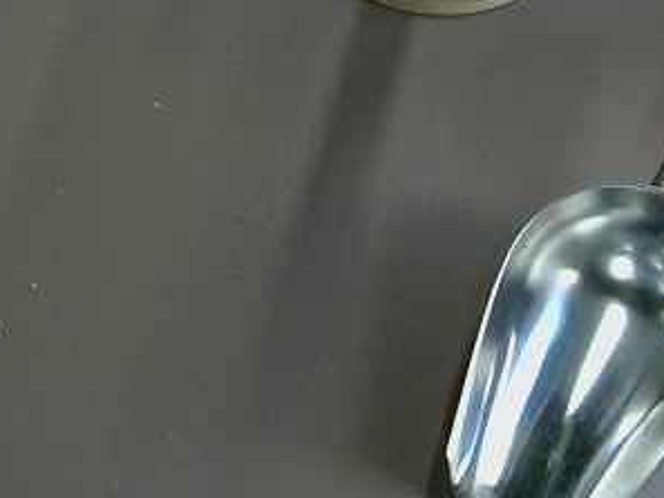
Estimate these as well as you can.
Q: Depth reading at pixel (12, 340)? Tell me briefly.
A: The camera is 41.7 cm from pixel (12, 340).
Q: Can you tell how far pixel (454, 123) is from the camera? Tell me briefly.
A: That's 47.1 cm.
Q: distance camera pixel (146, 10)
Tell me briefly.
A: Depth: 47.4 cm.
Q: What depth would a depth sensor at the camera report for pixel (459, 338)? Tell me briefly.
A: I'd say 43.8 cm.
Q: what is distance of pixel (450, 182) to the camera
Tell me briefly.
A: Somewhere near 46.2 cm.
